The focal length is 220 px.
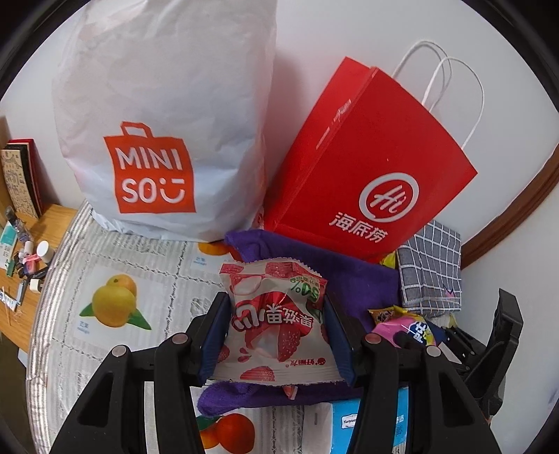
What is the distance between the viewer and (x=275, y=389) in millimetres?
179

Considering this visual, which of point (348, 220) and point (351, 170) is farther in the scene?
point (348, 220)

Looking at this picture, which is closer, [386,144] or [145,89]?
[145,89]

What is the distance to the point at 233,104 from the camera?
120 mm

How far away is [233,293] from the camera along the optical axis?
10.6 cm

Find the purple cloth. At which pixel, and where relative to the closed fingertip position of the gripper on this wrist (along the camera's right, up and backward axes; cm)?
[349,276], offset (12.4, -2.1, -20.8)

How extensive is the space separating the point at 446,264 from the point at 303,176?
1.633ft

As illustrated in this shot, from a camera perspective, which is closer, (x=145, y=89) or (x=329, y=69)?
(x=145, y=89)

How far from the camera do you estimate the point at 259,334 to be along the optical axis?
91 millimetres

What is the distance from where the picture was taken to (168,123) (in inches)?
4.82

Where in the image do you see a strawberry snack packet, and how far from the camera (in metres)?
(276, 314), 0.095 metres

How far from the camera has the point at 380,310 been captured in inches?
12.20

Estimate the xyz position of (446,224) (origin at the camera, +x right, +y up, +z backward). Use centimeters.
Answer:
(46.6, 5.1, -44.6)

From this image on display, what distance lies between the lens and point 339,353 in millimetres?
76

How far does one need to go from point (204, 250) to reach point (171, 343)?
8.44 inches

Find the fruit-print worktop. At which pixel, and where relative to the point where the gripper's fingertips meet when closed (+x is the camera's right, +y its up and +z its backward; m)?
(115, 265), offset (-0.191, 0.007, -0.075)

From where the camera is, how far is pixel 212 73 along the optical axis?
0.094 metres

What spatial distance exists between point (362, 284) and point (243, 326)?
30.4cm

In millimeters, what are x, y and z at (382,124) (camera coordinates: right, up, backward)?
(102, 112, -163)

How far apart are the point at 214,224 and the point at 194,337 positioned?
17.4 centimetres
